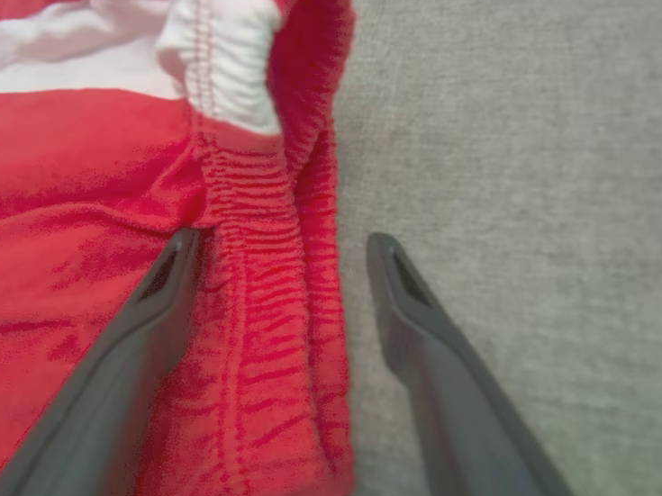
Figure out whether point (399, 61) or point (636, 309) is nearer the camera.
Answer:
The nearer one is point (636, 309).
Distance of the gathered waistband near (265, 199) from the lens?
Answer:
3.5 inches or so.
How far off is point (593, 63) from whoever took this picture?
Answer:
Estimated at 4.4 inches.
